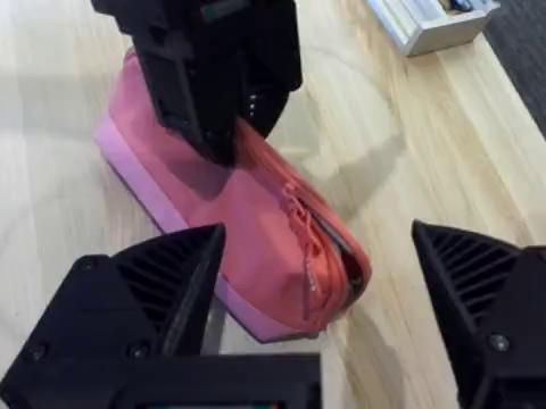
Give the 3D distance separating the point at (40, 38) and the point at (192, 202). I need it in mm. approx 216 millimeters
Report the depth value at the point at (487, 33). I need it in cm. Close to 189.5 centimeters.
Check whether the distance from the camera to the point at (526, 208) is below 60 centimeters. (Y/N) Y.
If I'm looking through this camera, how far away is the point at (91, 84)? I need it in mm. The depth is 362 millimeters.
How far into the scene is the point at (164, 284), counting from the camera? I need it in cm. About 14.7 centimeters from the camera.
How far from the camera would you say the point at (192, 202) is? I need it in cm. Roughly 28.8 centimeters.
